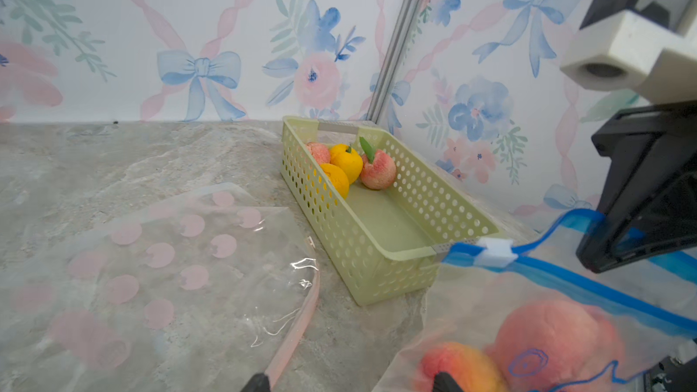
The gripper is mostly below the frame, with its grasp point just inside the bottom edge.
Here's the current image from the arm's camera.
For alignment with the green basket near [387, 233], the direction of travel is right.
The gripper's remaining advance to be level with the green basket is 0.319 metres.
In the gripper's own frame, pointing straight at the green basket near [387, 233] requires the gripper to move down.
